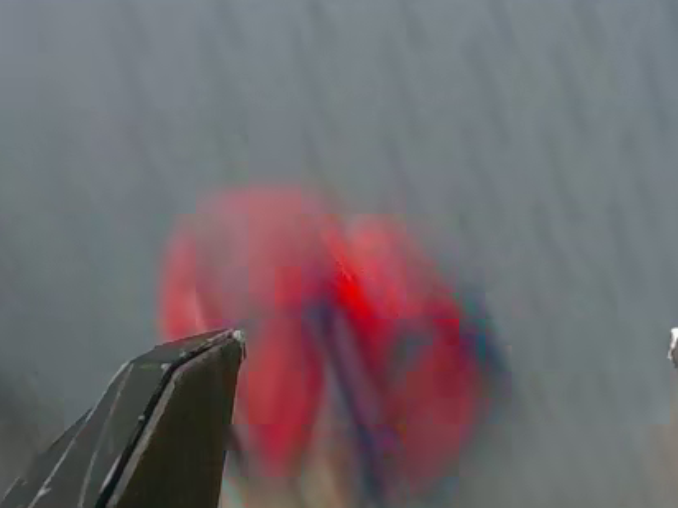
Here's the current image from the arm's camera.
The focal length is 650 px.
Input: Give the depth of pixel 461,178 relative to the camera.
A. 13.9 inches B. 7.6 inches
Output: B
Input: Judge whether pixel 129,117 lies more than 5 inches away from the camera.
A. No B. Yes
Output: B
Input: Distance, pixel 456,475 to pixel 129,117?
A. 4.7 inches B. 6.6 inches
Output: B
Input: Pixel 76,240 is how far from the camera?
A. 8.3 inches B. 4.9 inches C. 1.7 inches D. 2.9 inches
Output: A
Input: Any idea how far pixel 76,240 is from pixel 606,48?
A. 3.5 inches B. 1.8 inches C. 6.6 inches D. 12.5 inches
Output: C
